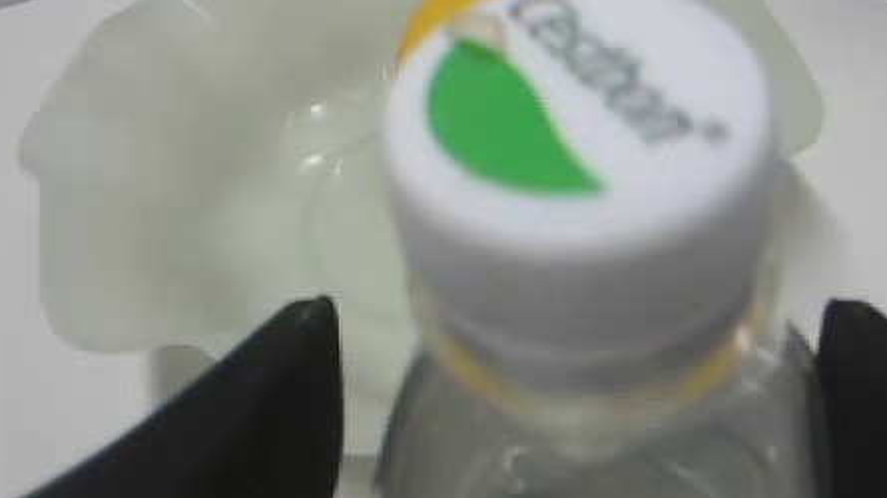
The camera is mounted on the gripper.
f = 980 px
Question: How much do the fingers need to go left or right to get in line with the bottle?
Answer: 2 millimetres right

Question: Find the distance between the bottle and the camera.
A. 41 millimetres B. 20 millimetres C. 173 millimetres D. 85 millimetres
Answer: D

